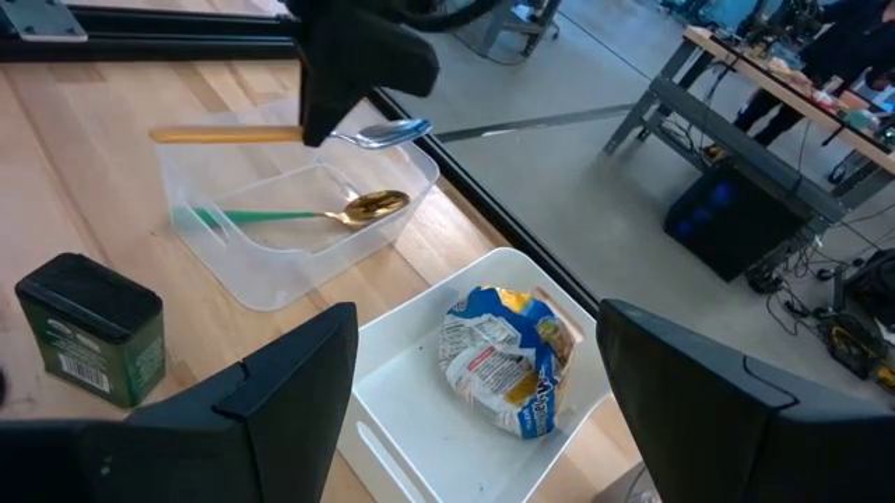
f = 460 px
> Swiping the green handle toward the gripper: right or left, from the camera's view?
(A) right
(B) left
(A)
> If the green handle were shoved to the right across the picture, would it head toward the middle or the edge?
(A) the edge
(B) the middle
(B)
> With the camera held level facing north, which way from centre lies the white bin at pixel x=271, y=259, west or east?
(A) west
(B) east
(A)
